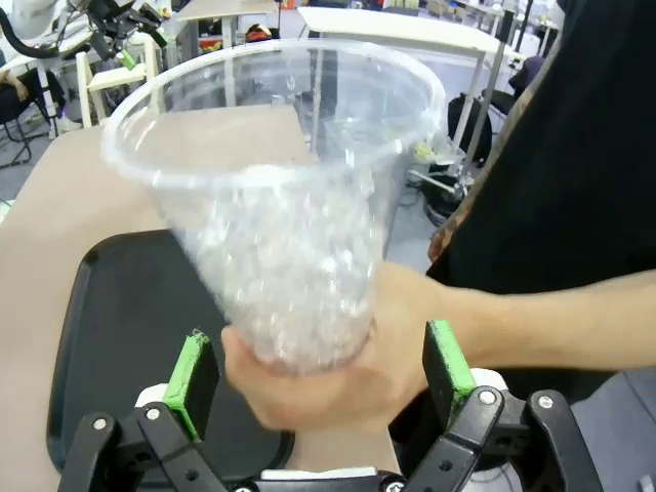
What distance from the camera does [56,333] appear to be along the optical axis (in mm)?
367

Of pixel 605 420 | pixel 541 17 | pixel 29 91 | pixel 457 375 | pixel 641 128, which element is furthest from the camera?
pixel 541 17

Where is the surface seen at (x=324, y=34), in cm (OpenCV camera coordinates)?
(-3.6, -98.5, 147.3)

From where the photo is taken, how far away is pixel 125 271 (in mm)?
432

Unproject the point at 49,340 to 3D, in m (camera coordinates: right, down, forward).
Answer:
(-0.352, 0.109, 0.358)

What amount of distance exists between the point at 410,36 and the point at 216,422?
1767 mm

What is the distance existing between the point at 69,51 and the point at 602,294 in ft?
7.32

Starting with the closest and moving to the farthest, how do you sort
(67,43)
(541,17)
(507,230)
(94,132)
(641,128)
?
(641,128), (507,230), (94,132), (67,43), (541,17)

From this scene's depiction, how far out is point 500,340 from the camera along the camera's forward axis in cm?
21.2

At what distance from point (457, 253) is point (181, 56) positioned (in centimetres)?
236.0

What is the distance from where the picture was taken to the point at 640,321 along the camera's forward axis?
0.20m

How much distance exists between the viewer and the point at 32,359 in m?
0.34

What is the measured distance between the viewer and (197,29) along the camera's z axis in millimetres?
2292

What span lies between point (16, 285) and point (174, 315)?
0.923 feet

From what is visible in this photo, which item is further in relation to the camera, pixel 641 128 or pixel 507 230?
pixel 507 230

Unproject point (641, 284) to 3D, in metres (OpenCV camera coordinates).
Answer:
(0.233, 0.023, 0.211)

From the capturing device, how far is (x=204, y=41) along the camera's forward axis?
110.48 inches

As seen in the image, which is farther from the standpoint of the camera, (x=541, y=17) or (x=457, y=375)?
(x=541, y=17)

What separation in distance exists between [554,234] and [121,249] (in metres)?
0.53

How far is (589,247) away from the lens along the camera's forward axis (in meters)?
0.28

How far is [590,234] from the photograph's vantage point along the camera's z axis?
0.28m

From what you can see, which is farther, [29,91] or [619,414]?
[29,91]

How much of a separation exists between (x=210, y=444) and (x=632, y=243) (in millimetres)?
415
